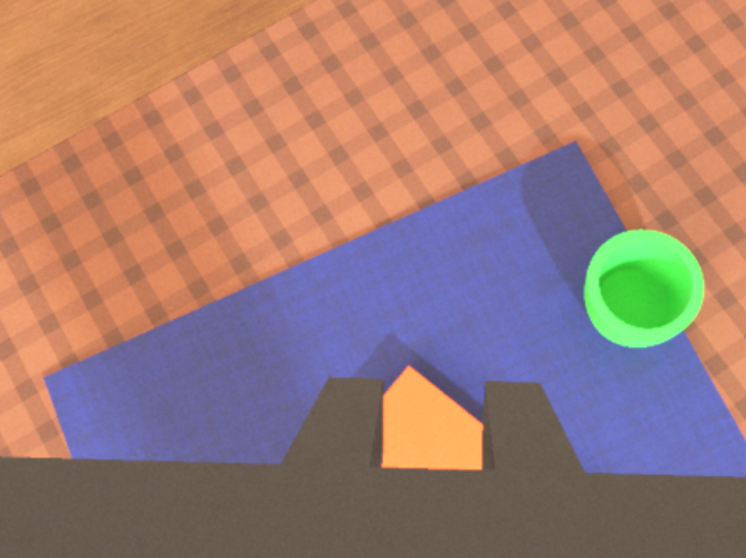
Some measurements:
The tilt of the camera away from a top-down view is 18°.
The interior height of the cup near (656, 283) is 2.8 centimeters.
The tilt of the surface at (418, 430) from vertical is 90°.
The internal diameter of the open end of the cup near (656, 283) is 3.9 centimeters.
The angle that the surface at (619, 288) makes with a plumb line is 90°.
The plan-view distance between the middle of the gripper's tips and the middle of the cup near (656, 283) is 12.8 centimeters.
